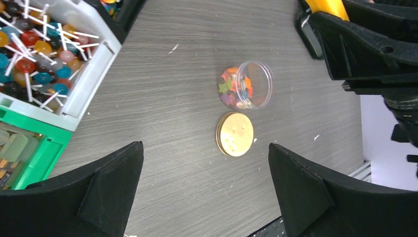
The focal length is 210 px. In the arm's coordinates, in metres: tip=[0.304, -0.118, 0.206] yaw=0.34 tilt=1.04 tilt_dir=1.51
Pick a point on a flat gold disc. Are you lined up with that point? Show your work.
Flat gold disc: at (235, 133)
Where the gripper would land if lowered vertically: (134, 137)
Offset right in the picture: about 0.182 m
Offset up in the picture: about 0.002 m
Picture right, in the arm's axes = (cos(yaw), sin(yaw)) = (cos(0.34), sin(0.34)) = (0.943, 0.333)
Picture up, in the arm's axes = (-sin(yaw), cos(yaw)) = (-0.333, 0.943)
Move = offset right * picture right + offset up * picture up = 0.182 * (0.943, 0.333) + 0.002 * (-0.333, 0.943) = (0.171, 0.062) m
Goal = tip + move = (0.304, -0.118) + (0.171, 0.062) = (0.475, -0.056) m
Distance to move = sqrt(0.171^2 + 0.062^2) = 0.182 m
Lined up (within 0.02 m)? 0.182 >= 0.02, so no
